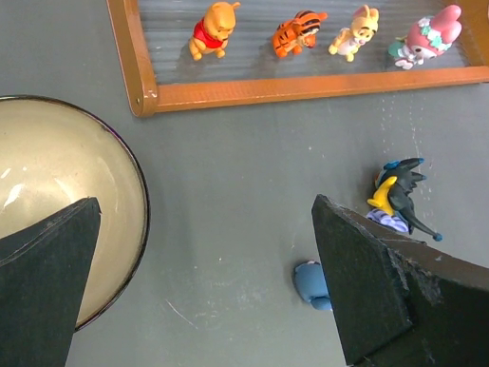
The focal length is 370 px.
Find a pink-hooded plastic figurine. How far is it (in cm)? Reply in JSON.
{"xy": [432, 34], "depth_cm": 36.8}
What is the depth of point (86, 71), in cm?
29.2
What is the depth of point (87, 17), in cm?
30.5
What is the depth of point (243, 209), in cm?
31.1
